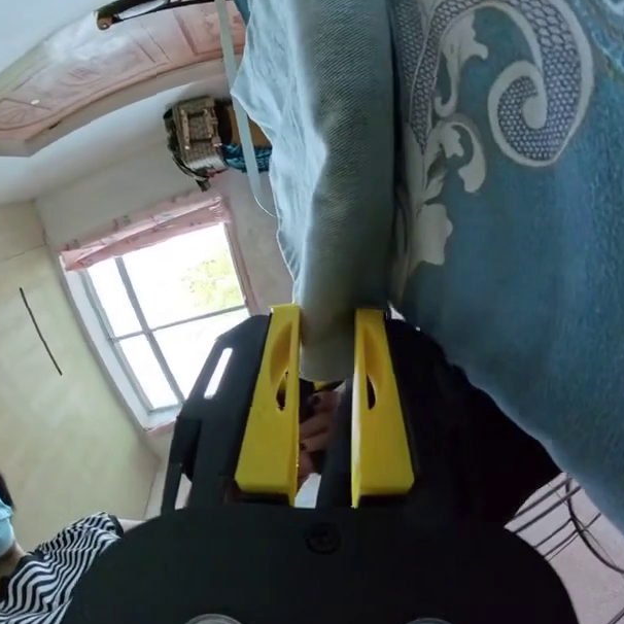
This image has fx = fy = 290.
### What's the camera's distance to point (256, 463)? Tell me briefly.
About 0.06 m from the camera.

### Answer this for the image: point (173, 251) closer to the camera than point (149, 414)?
yes

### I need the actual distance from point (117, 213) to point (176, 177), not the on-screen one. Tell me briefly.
Around 0.72 m, point to point.

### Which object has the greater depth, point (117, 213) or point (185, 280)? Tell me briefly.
Point (185, 280), by depth.

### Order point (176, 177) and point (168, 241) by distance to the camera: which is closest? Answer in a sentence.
Point (176, 177) is closest.

